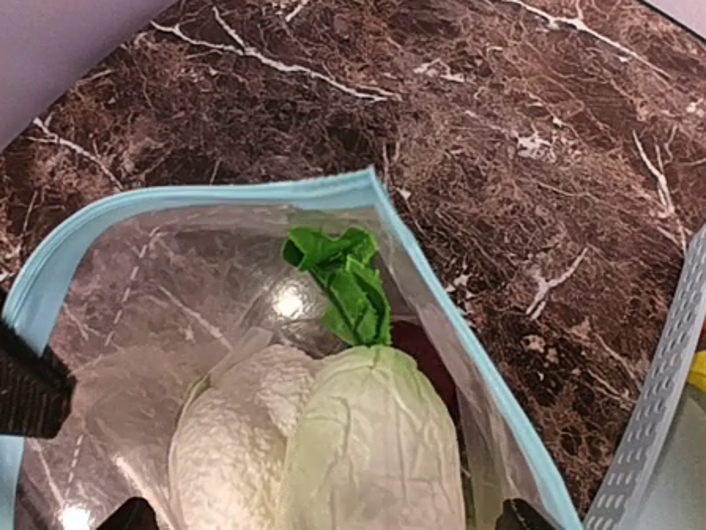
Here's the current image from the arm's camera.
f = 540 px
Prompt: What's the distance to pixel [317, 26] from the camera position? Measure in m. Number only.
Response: 0.477

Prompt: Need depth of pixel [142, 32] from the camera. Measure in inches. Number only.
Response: 19.9

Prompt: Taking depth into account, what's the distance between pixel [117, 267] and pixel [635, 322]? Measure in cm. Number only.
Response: 38.9

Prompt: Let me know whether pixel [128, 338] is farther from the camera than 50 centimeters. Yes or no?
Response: no

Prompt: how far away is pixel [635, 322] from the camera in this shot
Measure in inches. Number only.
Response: 13.5

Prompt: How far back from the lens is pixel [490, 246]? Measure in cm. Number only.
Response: 37.6

